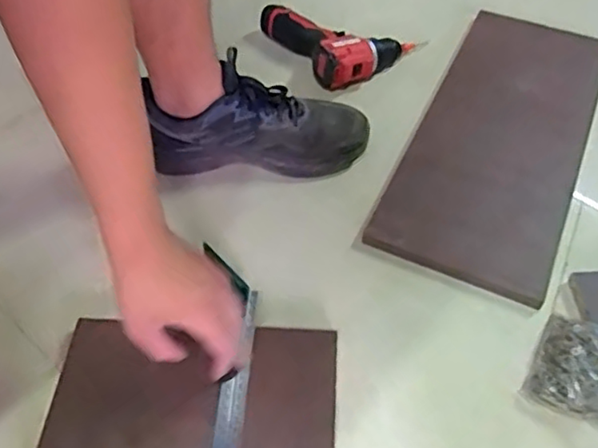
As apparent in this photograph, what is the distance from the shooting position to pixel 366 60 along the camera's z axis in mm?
850

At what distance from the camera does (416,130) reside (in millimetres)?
788

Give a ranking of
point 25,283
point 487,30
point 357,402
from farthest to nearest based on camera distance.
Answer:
point 487,30 → point 25,283 → point 357,402

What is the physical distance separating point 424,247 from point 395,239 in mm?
32

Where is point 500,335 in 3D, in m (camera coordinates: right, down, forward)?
(0.208, 0.114, 0.652)

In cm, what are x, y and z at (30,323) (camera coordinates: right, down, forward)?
(-27.7, 10.2, 65.2)

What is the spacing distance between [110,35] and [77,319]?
0.341 metres

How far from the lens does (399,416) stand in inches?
23.68

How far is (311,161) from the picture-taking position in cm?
76.4

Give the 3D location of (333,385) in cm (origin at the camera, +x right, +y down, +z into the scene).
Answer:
(3.3, 15.3, 60.4)

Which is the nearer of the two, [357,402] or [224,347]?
[224,347]

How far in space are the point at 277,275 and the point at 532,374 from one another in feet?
0.891

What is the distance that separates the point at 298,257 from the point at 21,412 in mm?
310

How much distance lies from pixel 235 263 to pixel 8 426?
10.29 inches

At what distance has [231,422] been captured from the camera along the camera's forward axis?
0.579m

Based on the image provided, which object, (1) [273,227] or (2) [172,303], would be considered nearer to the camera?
(2) [172,303]

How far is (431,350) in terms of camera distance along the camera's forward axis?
2.107 feet

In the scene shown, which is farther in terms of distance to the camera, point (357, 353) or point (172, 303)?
point (357, 353)

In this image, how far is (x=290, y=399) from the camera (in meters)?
0.597

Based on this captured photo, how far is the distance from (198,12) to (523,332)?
0.465 metres

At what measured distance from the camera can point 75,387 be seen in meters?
0.603

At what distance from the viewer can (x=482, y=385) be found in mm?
623

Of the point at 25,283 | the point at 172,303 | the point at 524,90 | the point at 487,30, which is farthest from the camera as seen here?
the point at 487,30
